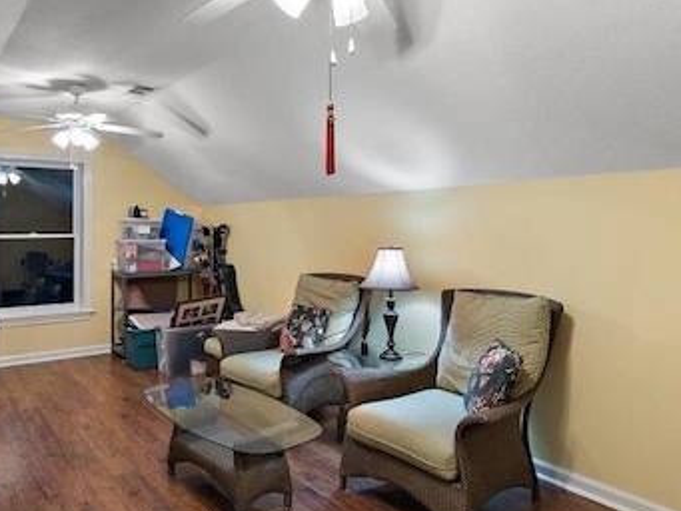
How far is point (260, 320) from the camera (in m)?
4.234
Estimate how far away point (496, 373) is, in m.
2.400
